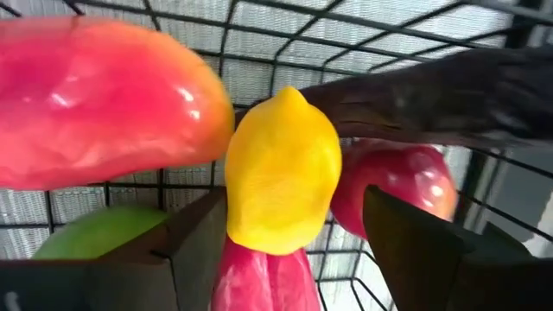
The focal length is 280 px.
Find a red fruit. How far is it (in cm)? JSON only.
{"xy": [116, 108], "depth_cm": 9.1}
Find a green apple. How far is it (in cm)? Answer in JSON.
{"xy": [106, 228], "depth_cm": 11.6}
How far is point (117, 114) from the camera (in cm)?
9.2
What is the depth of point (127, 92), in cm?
9.2
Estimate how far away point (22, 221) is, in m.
0.15
